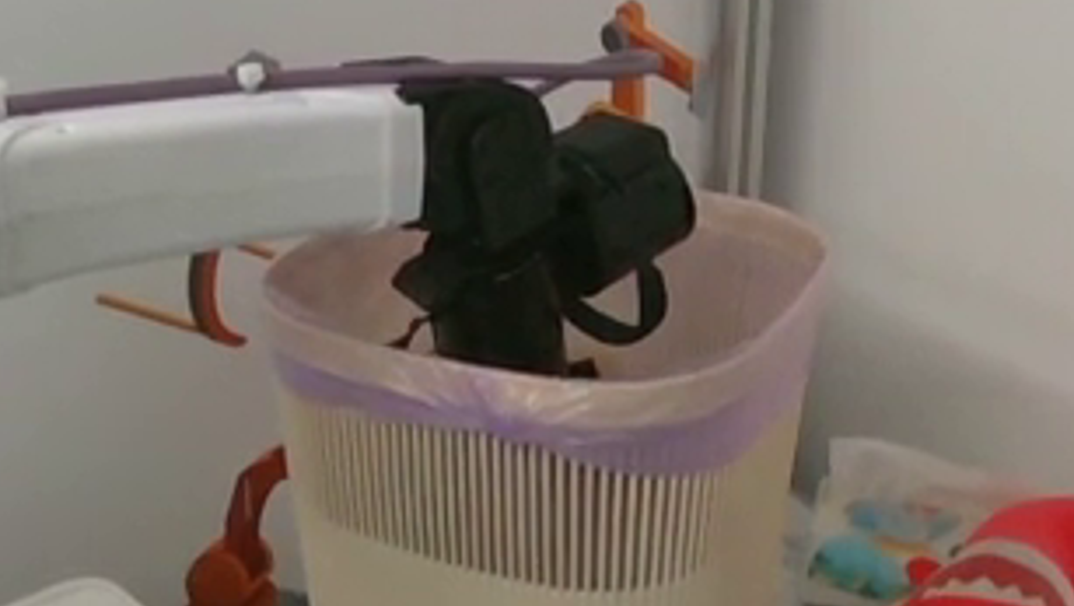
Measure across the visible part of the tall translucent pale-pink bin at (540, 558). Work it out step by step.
Actual size ≈ 22.4 cm
Edges: (313, 594), (783, 542)
Apparent size = √((783 − 313)² + (594 − 542)²) = 473 px
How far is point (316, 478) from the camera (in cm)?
62.9
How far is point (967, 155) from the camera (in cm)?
90.1
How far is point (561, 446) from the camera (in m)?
0.55
